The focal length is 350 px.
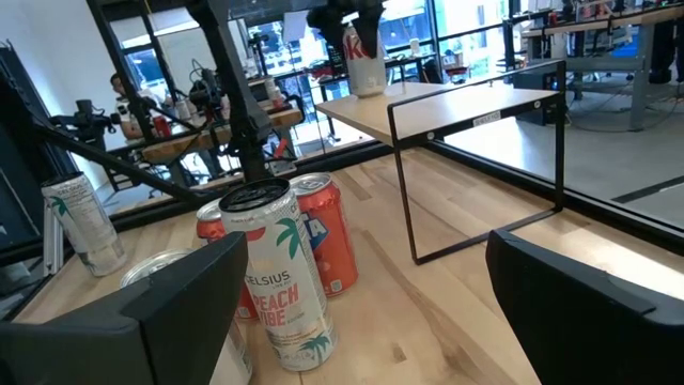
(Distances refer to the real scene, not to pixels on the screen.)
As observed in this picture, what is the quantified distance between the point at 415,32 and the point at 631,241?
3298mm

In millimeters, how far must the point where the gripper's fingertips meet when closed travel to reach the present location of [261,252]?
144

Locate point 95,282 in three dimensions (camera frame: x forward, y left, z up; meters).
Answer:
(0.531, 0.379, -0.140)

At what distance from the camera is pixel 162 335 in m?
0.06

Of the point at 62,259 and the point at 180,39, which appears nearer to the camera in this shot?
the point at 62,259

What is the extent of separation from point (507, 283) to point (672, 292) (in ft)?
0.99

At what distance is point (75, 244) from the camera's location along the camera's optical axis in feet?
1.78

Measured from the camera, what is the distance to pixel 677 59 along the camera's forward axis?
8.459ft

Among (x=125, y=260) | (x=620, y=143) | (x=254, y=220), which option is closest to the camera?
(x=254, y=220)

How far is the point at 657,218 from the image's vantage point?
1.143ft

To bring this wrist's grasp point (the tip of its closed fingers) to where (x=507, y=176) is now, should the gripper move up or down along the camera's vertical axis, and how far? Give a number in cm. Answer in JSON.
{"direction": "up", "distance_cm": 4.3}

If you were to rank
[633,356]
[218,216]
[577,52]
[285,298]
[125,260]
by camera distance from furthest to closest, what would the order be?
[577,52], [125,260], [218,216], [285,298], [633,356]

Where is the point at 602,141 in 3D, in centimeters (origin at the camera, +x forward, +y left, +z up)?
(247.1, -189.5, 36.8)

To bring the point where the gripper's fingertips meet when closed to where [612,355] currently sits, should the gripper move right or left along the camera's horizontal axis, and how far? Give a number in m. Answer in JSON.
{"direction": "right", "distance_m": 0.042}

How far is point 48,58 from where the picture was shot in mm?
3037

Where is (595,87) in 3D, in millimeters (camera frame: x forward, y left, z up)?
(2883, -2158, 889)

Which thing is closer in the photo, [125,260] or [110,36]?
[125,260]

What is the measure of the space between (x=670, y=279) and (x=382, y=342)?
0.25 m

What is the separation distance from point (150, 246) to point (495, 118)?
22.97 inches

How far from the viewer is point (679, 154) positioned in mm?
2088

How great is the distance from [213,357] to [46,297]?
0.61 m

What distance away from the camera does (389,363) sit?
28.2 centimetres

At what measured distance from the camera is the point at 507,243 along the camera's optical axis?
0.10 m

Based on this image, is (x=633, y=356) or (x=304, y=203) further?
(x=304, y=203)

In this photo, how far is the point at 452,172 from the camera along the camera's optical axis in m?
0.61

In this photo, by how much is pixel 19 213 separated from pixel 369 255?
104.92 inches

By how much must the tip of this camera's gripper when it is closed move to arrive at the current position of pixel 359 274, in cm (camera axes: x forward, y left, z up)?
(28.9, -1.2, -7.5)
